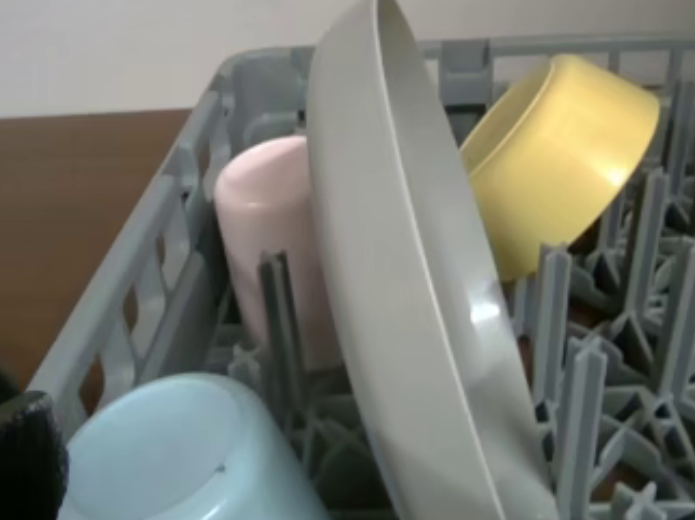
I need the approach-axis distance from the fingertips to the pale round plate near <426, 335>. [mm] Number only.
30
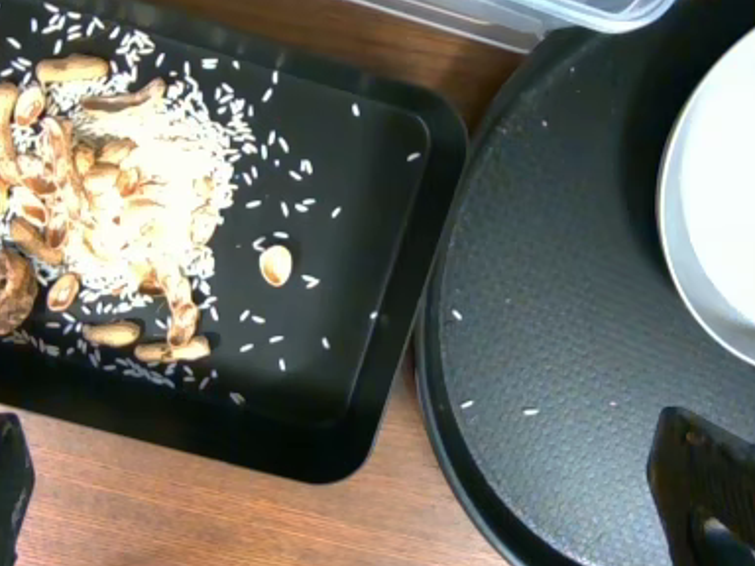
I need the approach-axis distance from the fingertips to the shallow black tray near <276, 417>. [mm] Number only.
181
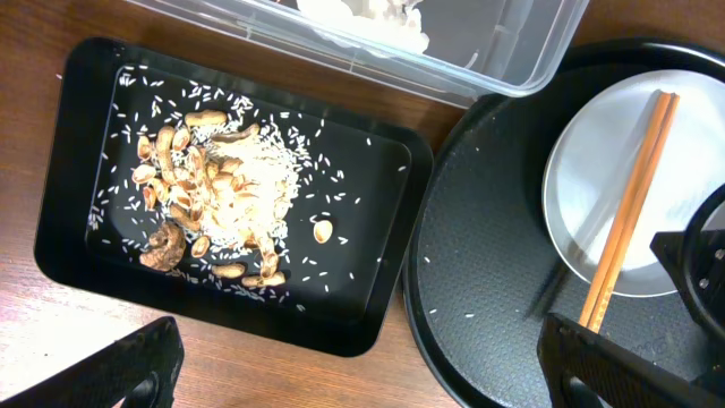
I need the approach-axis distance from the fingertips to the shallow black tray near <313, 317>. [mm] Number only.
181
